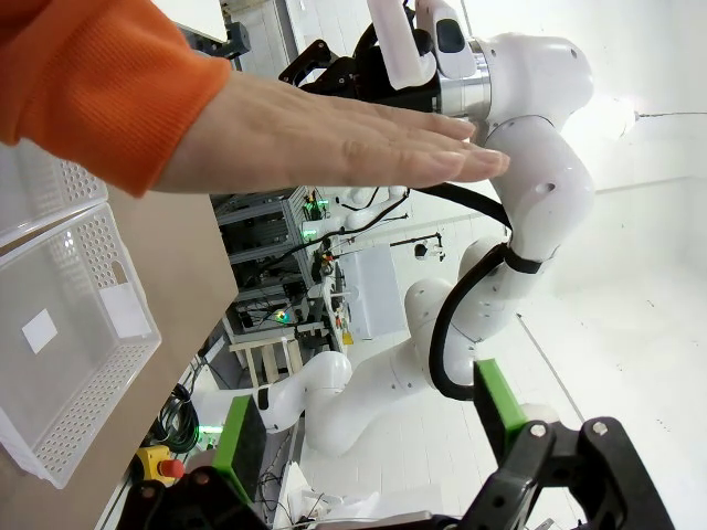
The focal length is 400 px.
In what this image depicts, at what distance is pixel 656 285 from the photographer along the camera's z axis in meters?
3.868

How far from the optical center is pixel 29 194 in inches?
14.68

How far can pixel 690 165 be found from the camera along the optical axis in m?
3.555

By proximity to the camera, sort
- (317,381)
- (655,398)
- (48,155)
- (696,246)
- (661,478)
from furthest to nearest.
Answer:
(696,246) → (655,398) → (661,478) → (317,381) → (48,155)

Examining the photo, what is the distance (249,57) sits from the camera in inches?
149.03

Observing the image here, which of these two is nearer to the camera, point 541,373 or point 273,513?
point 273,513

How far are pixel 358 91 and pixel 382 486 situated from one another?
299.2cm

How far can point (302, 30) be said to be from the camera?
3635 mm

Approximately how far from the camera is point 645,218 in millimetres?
3941

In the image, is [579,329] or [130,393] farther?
[579,329]

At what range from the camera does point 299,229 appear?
241.5cm

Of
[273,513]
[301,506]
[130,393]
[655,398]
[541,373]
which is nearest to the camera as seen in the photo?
[130,393]

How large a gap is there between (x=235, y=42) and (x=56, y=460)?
12.086ft

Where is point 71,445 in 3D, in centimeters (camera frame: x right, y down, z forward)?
(-30.1, 18.6, 32.2)

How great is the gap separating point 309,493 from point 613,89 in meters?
4.628

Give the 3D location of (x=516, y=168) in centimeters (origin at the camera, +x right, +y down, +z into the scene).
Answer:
(15.4, -9.8, 35.2)

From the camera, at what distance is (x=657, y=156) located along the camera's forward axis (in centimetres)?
362.3

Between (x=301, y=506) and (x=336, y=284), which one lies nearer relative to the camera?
(x=301, y=506)

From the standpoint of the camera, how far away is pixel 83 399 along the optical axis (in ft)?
1.306

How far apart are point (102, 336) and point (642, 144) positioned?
5.061 metres

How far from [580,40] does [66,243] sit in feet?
15.290

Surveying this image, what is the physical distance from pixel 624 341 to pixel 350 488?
293.0 centimetres

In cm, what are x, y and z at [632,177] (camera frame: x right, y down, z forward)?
(322.8, -109.2, 378.7)
